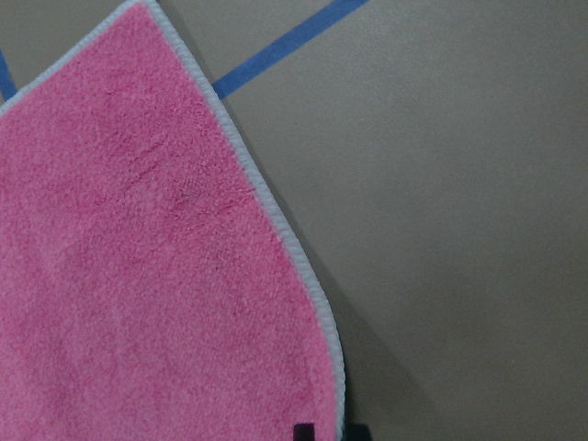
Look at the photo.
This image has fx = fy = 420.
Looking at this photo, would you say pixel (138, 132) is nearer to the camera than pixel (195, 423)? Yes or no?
no

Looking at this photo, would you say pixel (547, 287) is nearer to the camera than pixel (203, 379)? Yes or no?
yes

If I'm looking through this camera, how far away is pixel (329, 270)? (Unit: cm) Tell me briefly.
That's 18.2 cm.

